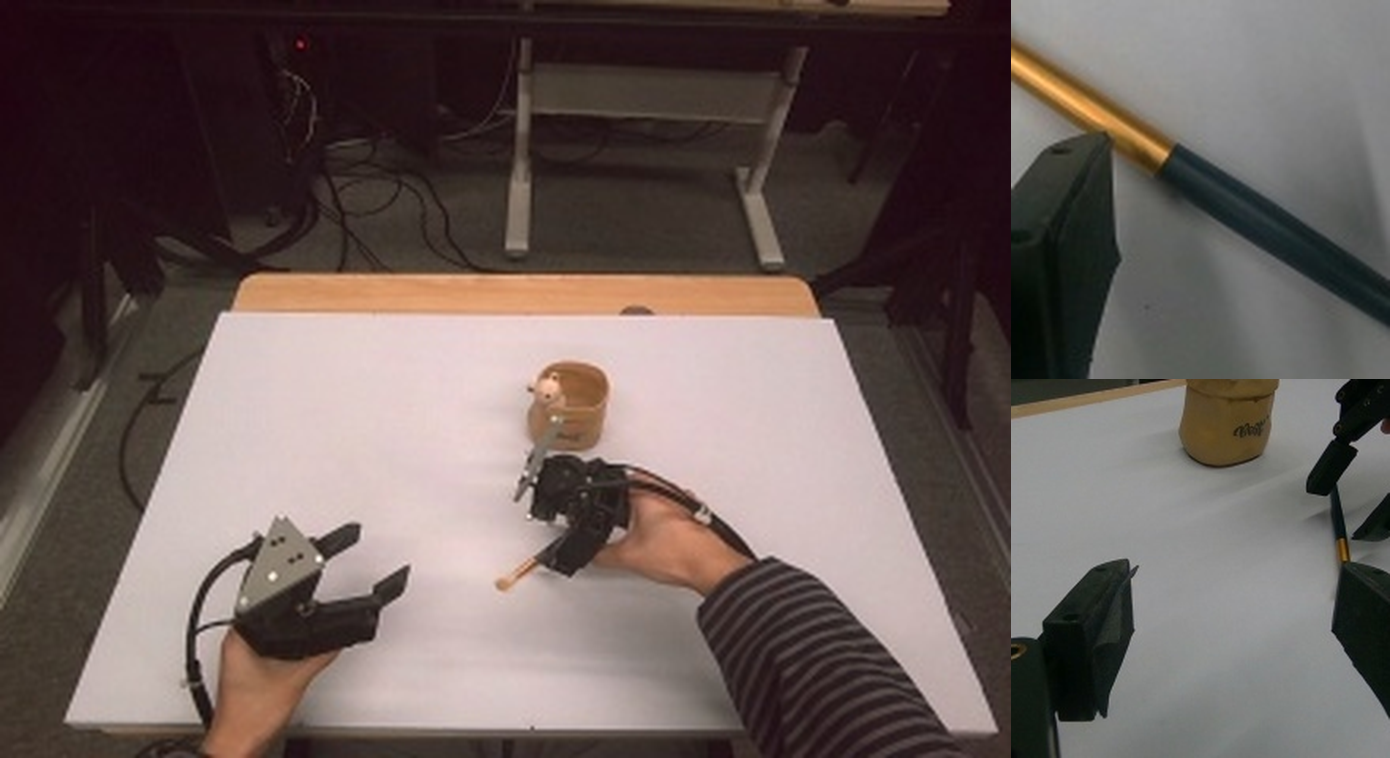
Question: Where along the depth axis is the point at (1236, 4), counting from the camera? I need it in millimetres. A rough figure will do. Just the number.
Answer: 116

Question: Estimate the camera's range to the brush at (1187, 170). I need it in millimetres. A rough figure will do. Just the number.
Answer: 110

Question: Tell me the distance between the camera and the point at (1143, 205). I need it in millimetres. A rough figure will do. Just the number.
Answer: 118

